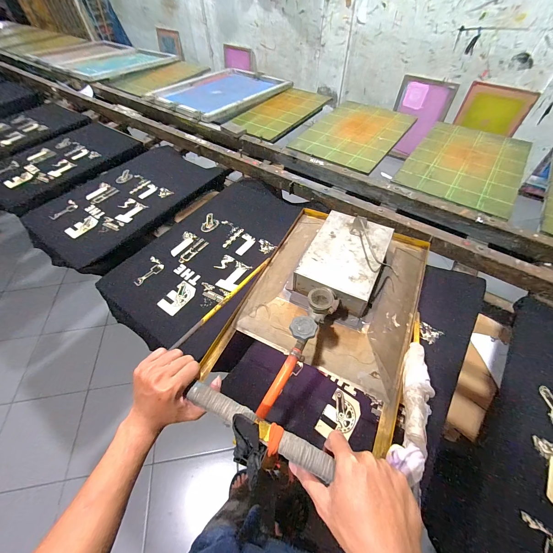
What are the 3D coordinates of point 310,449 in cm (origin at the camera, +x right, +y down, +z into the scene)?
(4.2, 21.3, 31.7)

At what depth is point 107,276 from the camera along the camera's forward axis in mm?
738

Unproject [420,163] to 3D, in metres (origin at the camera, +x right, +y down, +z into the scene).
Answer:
(0.580, -0.456, 1.043)

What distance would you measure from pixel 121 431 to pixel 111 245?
2.254ft

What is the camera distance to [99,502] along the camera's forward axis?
1.035 ft

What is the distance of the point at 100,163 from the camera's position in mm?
1125

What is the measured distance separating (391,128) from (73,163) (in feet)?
4.758

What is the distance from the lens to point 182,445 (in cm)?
126.6

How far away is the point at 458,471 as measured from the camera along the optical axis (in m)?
0.541

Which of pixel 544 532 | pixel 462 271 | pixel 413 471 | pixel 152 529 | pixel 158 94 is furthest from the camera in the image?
pixel 158 94

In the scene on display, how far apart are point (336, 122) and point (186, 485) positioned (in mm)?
1894

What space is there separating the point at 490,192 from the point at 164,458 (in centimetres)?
179.9

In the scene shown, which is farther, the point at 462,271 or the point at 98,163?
the point at 98,163

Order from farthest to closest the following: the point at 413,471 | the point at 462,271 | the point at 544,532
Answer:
1. the point at 462,271
2. the point at 544,532
3. the point at 413,471

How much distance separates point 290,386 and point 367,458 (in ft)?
0.895

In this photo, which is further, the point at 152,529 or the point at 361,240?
the point at 152,529

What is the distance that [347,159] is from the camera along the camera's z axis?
109.1 centimetres

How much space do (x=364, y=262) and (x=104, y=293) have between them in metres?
0.671

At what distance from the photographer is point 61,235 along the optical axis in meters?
0.854

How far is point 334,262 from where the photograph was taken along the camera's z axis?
51.2 centimetres

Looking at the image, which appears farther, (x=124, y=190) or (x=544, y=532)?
(x=124, y=190)

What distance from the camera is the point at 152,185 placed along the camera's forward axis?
100.1cm

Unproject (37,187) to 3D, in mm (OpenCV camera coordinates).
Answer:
(-946, -351, 1022)
